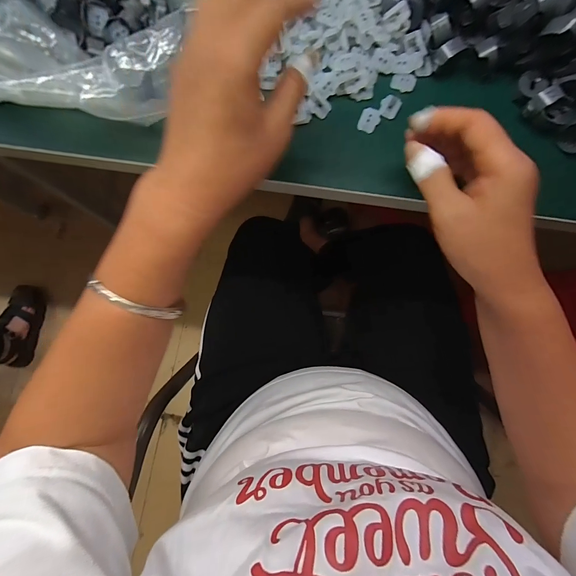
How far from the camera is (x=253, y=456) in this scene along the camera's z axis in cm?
31.8

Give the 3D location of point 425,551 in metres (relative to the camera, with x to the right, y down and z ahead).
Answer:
(0.089, 0.170, 0.196)

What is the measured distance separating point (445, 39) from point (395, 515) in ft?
1.281

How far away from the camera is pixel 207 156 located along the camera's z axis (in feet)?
0.552

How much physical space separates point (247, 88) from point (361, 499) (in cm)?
27.0

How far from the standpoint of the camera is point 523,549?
0.196m

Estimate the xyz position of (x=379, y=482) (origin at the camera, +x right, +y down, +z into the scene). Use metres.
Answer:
(0.070, 0.150, 0.233)

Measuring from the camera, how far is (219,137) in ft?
0.540

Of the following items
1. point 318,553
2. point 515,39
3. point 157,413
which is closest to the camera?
point 318,553

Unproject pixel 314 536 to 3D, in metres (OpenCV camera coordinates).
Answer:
(0.016, 0.153, 0.186)

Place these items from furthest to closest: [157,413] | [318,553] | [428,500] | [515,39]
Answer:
[157,413]
[515,39]
[428,500]
[318,553]

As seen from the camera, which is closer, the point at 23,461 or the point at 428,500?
the point at 23,461

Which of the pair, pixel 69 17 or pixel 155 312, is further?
pixel 69 17

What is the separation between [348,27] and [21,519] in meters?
0.441

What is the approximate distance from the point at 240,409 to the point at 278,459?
14.3cm

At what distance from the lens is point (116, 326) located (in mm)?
199

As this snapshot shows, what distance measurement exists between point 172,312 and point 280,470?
160 millimetres

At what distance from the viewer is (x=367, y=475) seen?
0.248m

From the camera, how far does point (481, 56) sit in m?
0.278

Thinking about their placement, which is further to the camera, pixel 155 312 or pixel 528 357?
pixel 528 357

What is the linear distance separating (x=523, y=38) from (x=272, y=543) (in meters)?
0.445

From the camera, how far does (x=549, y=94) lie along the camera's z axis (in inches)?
10.40

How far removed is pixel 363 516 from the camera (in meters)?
0.202
